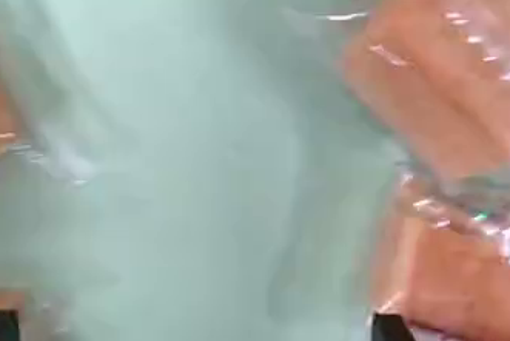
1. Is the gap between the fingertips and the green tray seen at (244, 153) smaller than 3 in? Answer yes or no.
No
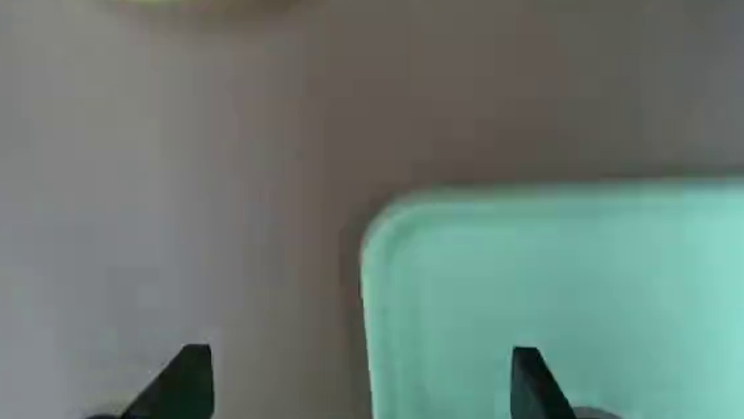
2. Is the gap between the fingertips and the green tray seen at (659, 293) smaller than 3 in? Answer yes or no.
No
